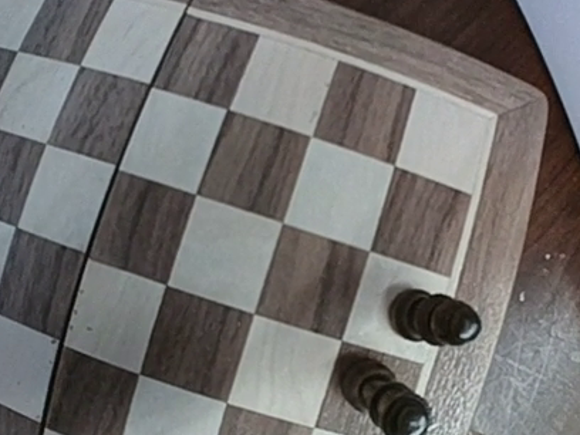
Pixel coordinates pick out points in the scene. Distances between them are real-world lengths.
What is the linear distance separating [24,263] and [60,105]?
5.6cm

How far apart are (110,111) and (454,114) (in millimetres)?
121

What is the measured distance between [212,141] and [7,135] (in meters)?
0.08

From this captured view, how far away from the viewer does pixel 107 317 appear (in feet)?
0.48

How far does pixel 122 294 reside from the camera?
147 mm

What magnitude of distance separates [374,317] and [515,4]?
16.8 cm

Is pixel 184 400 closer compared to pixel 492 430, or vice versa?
pixel 184 400

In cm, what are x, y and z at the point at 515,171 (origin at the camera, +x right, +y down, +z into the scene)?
(8.3, -1.8, 16.3)

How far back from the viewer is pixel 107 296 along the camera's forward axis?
147 millimetres

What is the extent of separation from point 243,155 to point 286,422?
88 mm

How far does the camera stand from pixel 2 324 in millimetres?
143

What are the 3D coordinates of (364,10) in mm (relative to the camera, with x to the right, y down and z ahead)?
(32, -91, 194)

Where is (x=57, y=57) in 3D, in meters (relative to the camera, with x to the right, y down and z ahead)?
(-0.086, -0.060, 0.157)

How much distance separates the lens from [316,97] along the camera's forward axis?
0.527ft

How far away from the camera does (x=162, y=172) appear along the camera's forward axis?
15.4 cm

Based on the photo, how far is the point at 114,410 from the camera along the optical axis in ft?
0.47

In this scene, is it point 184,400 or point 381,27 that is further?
point 381,27

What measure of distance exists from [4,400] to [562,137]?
0.25 metres

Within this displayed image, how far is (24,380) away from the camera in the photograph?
0.14 m

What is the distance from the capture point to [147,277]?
0.15 metres
